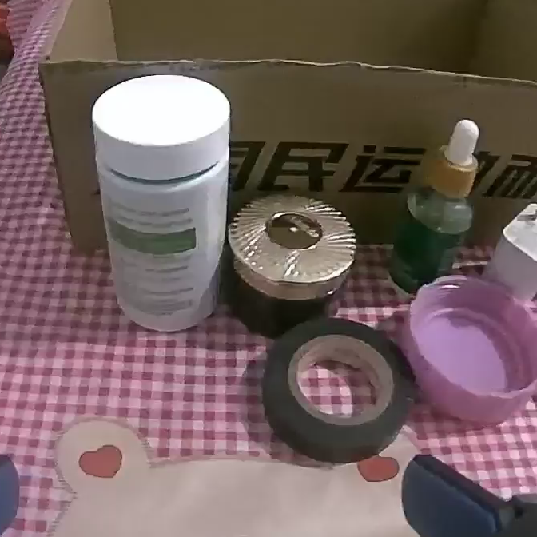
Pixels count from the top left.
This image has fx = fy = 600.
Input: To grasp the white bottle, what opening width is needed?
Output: roughly 1.8 inches
